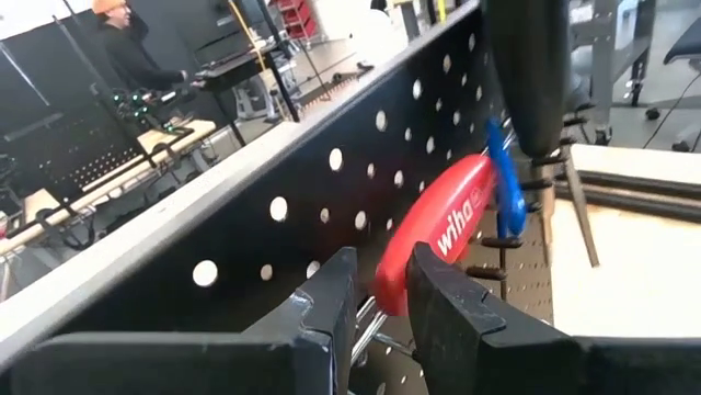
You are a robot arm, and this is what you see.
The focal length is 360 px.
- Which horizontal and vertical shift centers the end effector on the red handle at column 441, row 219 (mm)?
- right 20 mm, up 7 mm
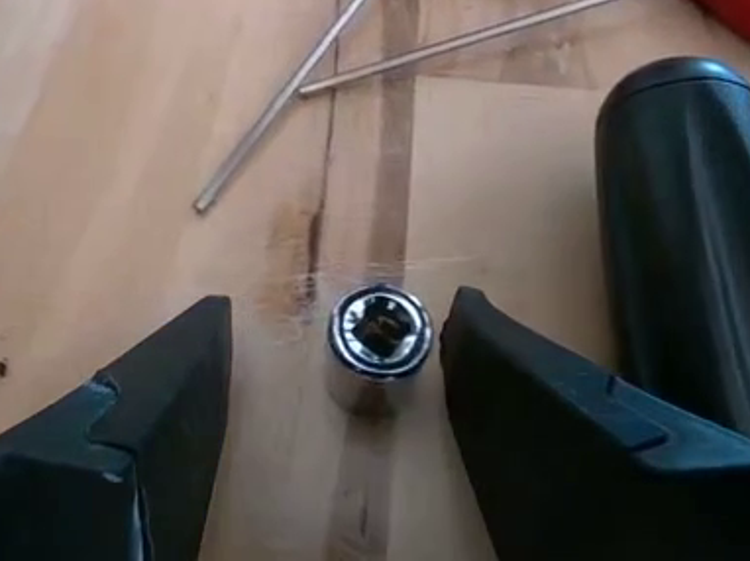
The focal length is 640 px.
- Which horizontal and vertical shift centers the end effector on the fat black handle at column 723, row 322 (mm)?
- right 50 mm, up 12 mm
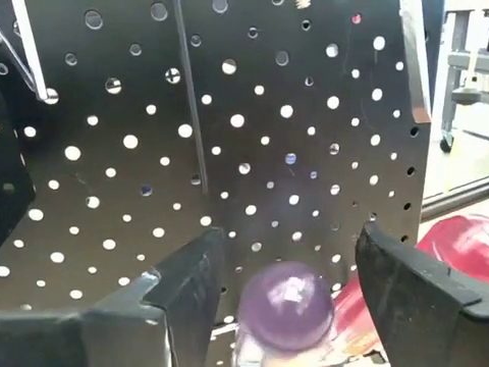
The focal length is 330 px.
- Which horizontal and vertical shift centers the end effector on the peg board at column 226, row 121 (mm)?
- left 26 mm, up 30 mm
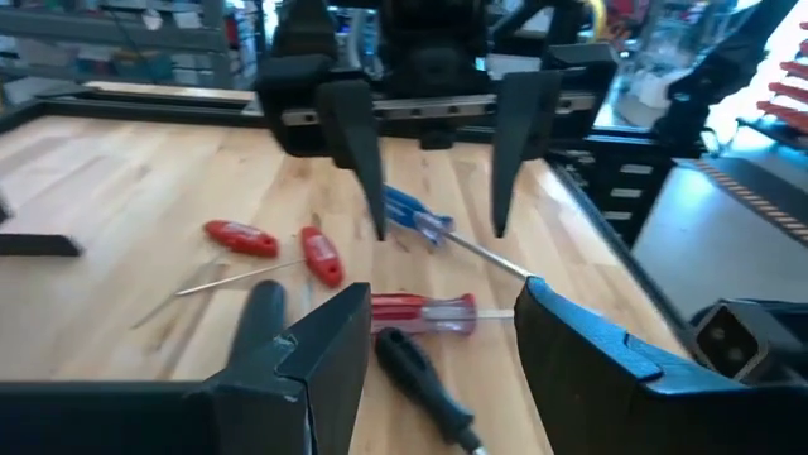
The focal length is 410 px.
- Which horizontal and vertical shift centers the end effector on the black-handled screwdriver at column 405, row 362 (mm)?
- left 11 mm, down 104 mm
